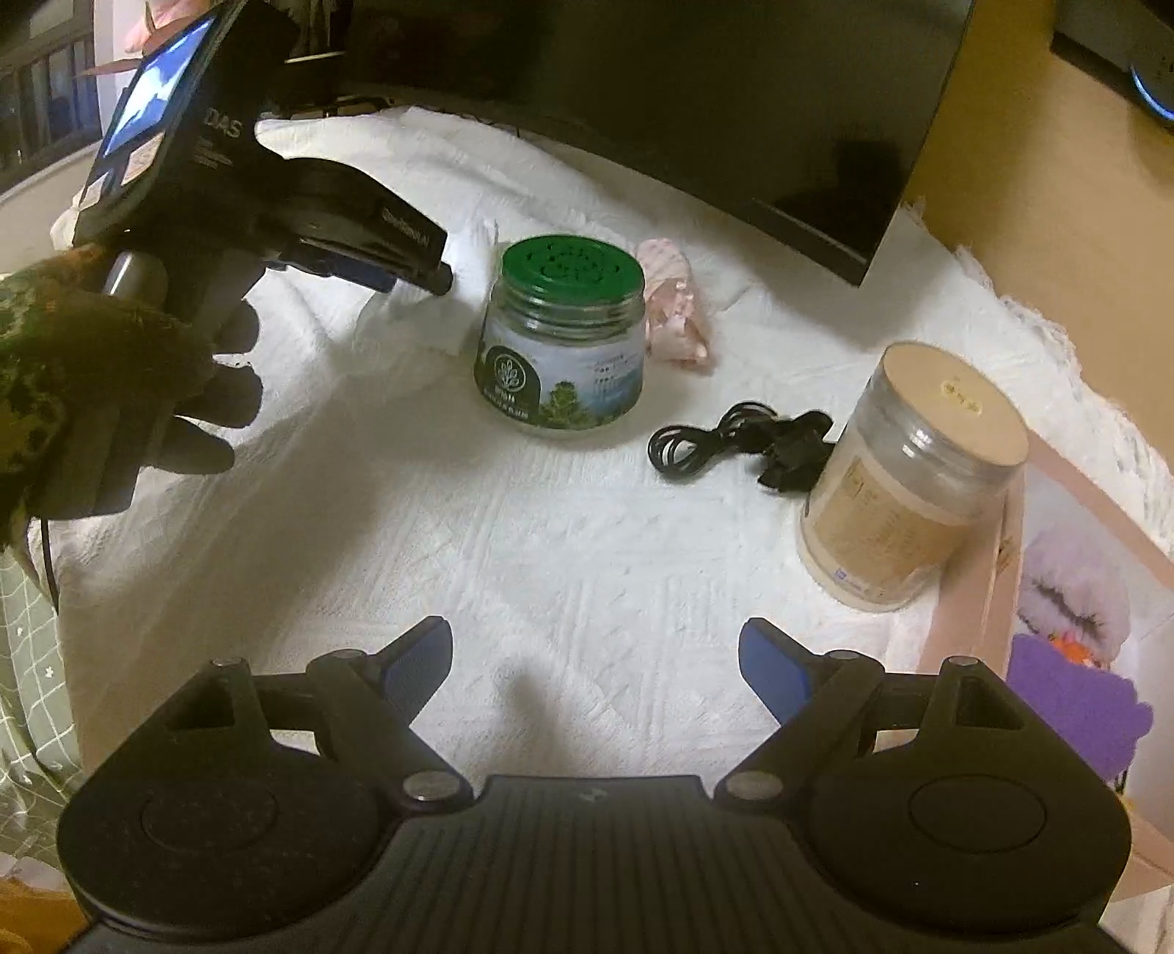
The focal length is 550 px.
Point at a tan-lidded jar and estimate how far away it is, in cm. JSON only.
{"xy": [931, 448], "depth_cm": 16.5}
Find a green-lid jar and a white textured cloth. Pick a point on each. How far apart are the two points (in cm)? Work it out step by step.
Green-lid jar: at (560, 356), depth: about 22.2 cm
White textured cloth: at (596, 591), depth: about 21.1 cm
Difference in the image plane: about 9.7 cm
Depth difference = 22.2 - 21.1 = 1.1 cm
Distance = sqrt(difference in the image plane^2 + depth difference^2) = sqrt(9.7^2 + 1.1^2) = 9.8 cm
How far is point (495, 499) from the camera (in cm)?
23.3
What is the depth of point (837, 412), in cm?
30.3
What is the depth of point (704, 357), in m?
0.310
